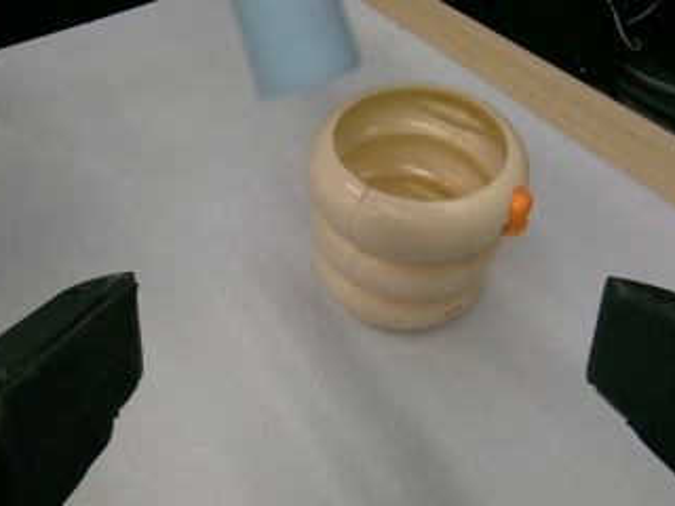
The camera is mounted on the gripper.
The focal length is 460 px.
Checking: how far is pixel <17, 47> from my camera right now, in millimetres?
449
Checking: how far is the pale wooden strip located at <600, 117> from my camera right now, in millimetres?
396
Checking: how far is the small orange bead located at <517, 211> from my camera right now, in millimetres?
194
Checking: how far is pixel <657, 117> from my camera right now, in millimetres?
1416
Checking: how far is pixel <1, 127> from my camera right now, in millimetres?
370
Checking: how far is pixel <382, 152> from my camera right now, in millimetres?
253
